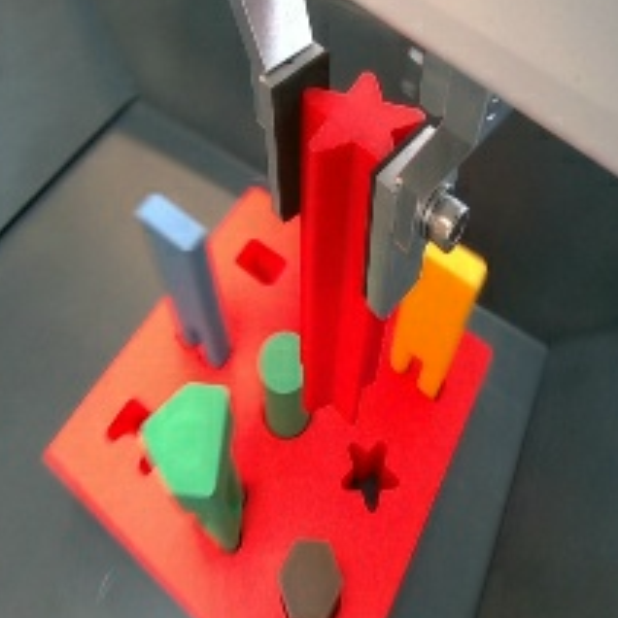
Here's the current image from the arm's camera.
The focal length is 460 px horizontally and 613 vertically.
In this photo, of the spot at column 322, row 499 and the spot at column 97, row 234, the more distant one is the spot at column 97, row 234.
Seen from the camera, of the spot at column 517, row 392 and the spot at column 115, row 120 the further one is the spot at column 115, row 120.
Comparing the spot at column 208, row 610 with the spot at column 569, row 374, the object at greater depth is the spot at column 569, row 374.
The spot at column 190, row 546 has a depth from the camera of 282 millimetres.
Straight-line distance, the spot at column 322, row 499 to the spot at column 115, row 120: 413 millimetres.
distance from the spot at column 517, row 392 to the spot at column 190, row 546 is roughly 276 millimetres
